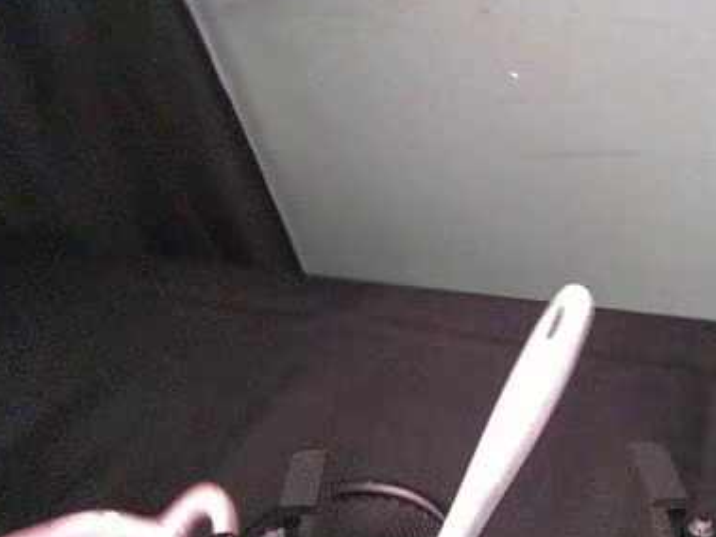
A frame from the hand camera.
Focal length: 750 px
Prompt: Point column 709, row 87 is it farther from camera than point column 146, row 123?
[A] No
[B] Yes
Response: [A] No

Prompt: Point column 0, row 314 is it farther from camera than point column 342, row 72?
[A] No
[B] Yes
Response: [A] No

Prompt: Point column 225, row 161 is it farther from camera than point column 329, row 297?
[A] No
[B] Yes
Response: [B] Yes

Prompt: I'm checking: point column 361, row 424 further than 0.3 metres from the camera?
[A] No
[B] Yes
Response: [B] Yes

